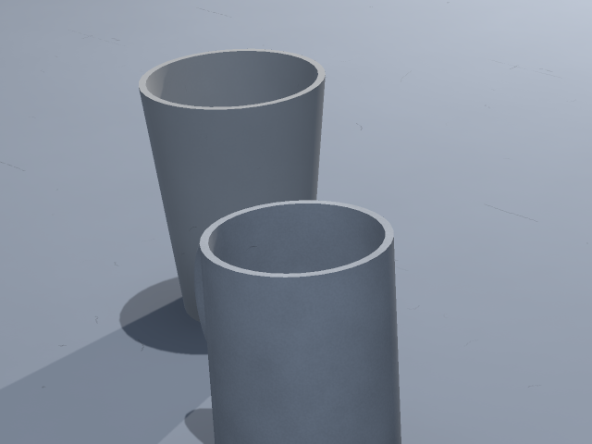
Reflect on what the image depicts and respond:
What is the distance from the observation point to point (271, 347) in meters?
0.700

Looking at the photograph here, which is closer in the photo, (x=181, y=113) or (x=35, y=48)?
(x=181, y=113)

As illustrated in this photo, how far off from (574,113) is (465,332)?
0.887 feet

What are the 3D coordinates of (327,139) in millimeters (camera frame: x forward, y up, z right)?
(1075, 43, 17)

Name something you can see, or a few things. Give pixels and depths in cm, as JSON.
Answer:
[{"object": "mug", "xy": [301, 325], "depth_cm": 69.5}]

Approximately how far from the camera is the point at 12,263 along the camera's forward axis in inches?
37.27

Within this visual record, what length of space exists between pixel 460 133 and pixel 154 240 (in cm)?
19.6

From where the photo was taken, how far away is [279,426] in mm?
712

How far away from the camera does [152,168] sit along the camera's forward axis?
104.9 cm

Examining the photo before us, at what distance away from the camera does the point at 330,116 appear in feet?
3.635

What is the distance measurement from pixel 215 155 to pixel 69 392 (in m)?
0.112

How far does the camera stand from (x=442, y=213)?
38.37 inches

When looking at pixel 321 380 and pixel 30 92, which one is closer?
pixel 321 380

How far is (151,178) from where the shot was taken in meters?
1.037

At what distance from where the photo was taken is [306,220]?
751 mm

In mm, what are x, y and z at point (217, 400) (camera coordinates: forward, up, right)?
(728, -63, -28)

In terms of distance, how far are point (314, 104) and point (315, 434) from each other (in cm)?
17.8

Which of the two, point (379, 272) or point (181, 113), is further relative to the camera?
point (181, 113)
